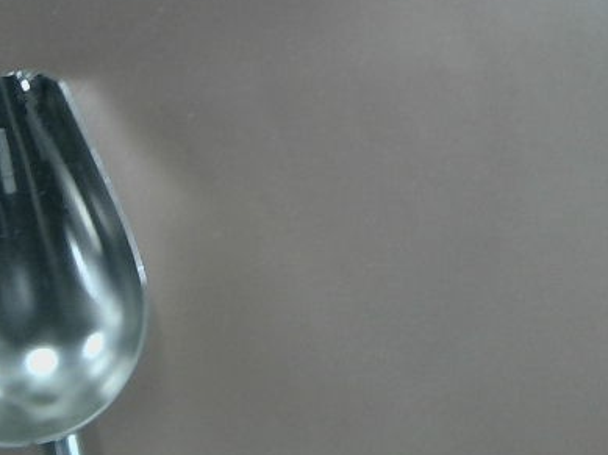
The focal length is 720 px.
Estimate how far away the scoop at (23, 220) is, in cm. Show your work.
Real size ≈ 15.8 cm
Edges: (23, 72), (23, 444)
Apparent size = 444 − 72 = 372 px
Distance = focal length × real size ÷ apparent size = 720 × 15.8 ÷ 372 = 30.6 cm
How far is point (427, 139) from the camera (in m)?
0.318
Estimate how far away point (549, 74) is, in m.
0.316
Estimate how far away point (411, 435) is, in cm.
32.4
